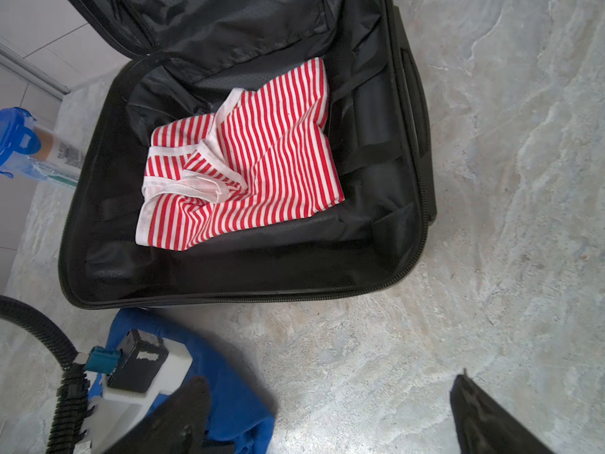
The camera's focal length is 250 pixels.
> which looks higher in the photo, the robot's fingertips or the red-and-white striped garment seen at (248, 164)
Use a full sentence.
The red-and-white striped garment seen at (248, 164) is higher in the photo.
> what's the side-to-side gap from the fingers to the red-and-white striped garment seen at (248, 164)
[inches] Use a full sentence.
The lateral offset of the red-and-white striped garment seen at (248, 164) from the gripper fingertips is 3.9 in left.
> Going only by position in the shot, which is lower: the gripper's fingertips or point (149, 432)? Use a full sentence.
In the shot, point (149, 432) appears lower than the gripper's fingertips.
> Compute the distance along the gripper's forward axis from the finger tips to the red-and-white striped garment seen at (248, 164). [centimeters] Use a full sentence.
The axial distance from the jaws to the red-and-white striped garment seen at (248, 164) is 29.4 cm.
